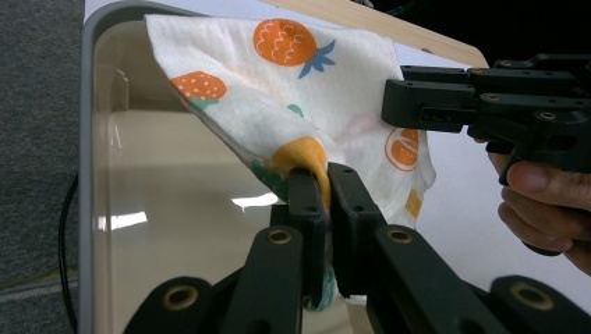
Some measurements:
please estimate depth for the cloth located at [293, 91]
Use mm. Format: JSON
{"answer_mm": 146}
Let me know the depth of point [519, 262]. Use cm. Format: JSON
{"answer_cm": 42.2}
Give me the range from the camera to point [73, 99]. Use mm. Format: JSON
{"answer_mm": 871}
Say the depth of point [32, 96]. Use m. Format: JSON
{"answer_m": 0.825}
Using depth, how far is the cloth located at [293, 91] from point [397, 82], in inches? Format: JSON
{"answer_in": 2.0}
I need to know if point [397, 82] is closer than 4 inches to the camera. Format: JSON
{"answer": false}
